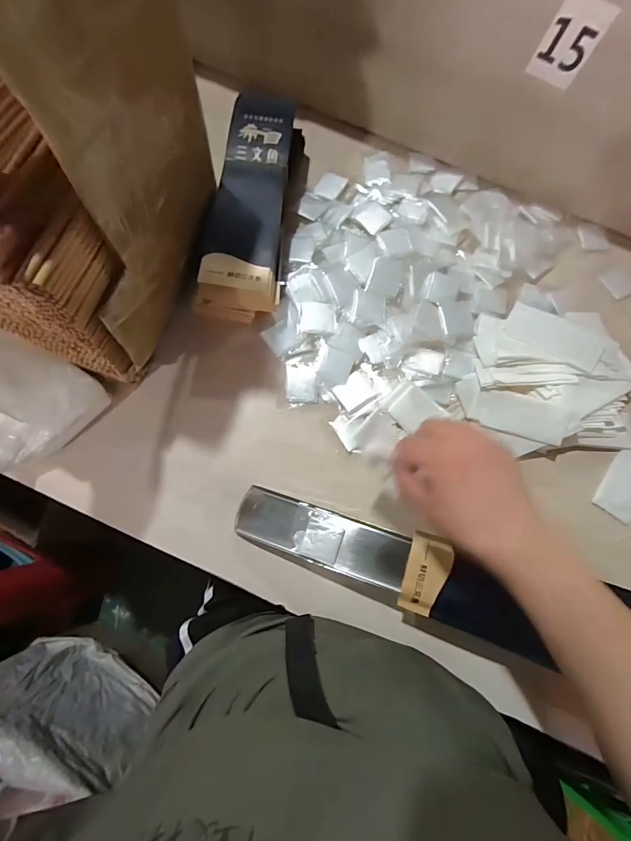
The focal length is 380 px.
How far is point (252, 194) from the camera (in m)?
0.438
